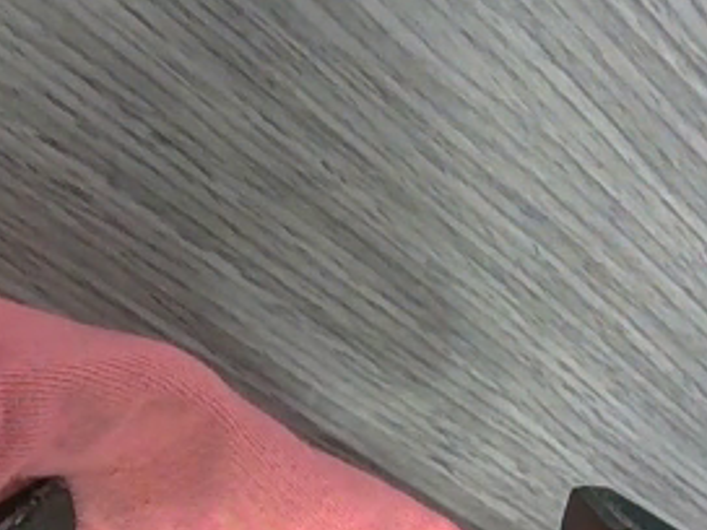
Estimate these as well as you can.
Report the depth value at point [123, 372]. 13.9 centimetres
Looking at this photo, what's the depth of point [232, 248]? 14.8 centimetres
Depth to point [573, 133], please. 16.4 centimetres
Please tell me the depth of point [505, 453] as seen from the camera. 18.0 centimetres
